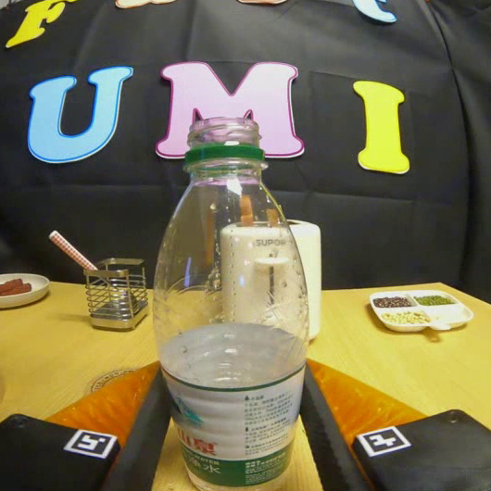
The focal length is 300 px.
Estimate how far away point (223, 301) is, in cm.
10.5
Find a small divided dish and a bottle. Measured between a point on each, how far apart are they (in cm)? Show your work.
Small divided dish: at (408, 315), depth ≈ 37.3 cm
Bottle: at (231, 285), depth ≈ 10.5 cm
Offset across the image ≈ 26.6 cm
Depth offset = 37.3 − 10.5 = 26.8 cm
Straight-line distance = √(offset across the image² + depth offset²) = √(26.6² + 26.8²) = 37.8 cm
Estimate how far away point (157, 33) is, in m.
0.64
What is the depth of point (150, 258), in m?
0.68
